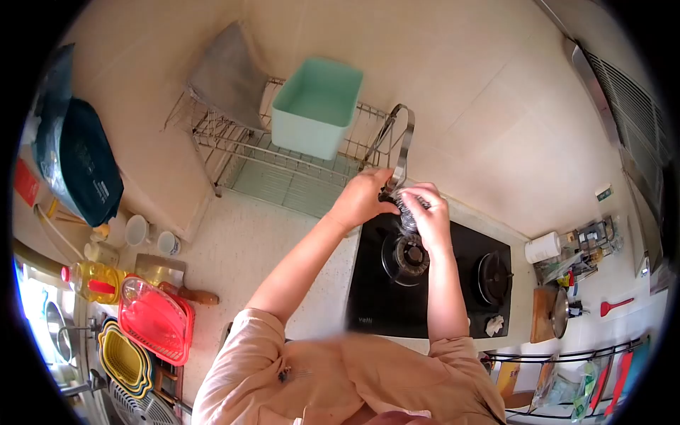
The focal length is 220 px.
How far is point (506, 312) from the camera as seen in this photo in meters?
0.735

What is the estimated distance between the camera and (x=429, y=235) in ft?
1.046

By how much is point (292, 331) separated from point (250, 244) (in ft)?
0.866

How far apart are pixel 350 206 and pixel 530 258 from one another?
1207 mm

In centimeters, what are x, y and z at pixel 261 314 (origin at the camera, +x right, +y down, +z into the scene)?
(-12.2, 14.5, 28.0)

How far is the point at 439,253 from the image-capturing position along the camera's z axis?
0.318m

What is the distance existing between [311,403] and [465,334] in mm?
294

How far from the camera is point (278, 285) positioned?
297mm

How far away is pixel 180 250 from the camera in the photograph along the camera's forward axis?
18.78 inches

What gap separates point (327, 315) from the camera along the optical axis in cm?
54.4

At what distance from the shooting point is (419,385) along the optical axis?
0.682 ft

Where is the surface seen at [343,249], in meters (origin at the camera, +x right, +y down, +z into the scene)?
(-0.004, 0.096, 0.634)

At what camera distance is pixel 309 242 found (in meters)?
0.321

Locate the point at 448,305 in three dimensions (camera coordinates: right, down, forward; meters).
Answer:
(0.177, 0.151, 0.319)

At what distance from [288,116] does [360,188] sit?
0.158m

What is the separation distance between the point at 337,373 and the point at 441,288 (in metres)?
0.213

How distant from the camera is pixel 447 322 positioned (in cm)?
31.8

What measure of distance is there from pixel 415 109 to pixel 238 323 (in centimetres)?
73.3

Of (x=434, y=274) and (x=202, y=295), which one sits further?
(x=202, y=295)
